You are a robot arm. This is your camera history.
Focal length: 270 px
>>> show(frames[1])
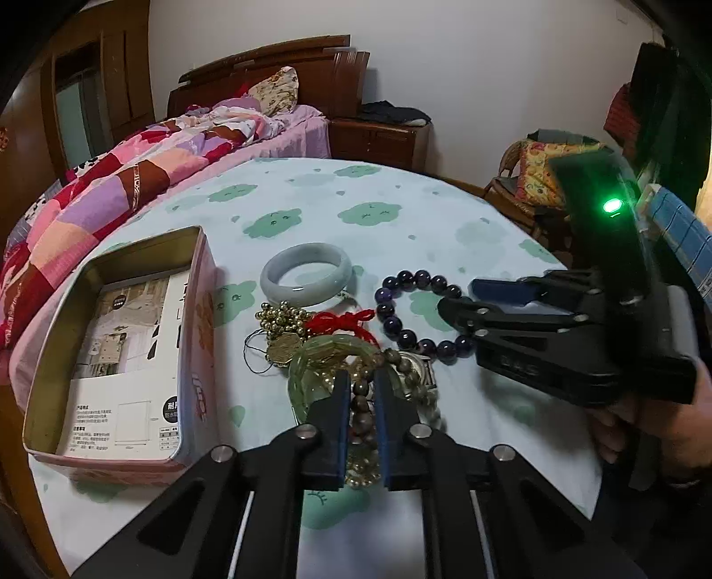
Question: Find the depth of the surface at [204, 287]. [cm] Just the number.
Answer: 18.3

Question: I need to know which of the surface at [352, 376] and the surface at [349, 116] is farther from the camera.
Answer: surface at [349, 116]

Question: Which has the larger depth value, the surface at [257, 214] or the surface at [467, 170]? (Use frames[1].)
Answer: surface at [467, 170]

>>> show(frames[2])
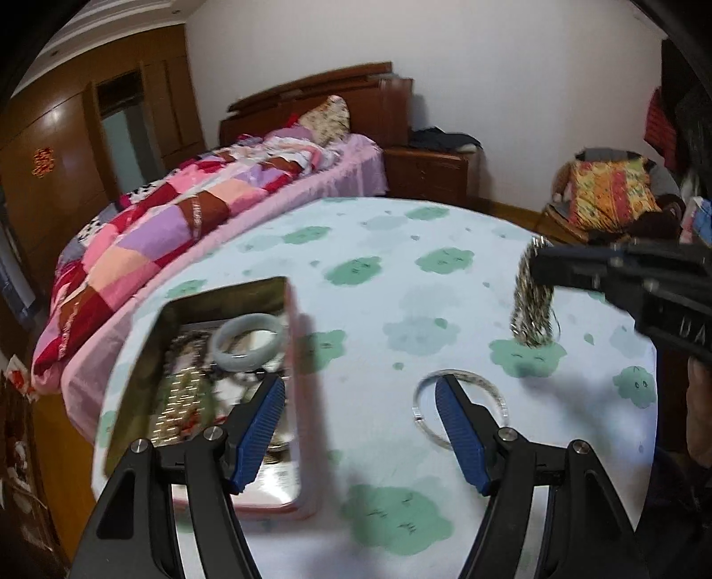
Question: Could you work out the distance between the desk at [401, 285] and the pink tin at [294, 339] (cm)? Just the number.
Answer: 13.1

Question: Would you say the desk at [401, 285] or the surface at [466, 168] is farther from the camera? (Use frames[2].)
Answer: surface at [466, 168]

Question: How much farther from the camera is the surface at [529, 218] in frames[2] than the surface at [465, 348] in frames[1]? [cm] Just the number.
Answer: 136.6

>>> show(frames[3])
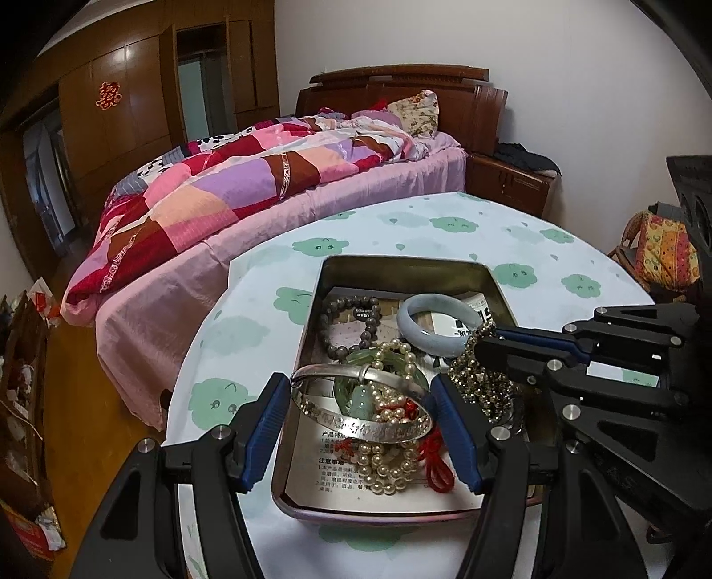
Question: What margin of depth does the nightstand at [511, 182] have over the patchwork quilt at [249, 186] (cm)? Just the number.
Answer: 52.7

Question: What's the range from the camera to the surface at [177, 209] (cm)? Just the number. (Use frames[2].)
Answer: 76.4

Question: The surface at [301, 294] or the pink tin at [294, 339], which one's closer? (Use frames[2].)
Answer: pink tin at [294, 339]

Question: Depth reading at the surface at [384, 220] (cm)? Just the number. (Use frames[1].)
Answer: 28.2

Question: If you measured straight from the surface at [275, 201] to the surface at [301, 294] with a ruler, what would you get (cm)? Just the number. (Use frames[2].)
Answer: 85.9

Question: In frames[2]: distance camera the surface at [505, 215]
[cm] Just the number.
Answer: 162.8

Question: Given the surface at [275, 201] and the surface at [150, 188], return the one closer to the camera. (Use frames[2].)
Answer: surface at [275, 201]

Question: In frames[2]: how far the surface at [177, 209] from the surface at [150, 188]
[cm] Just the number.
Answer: 128.5

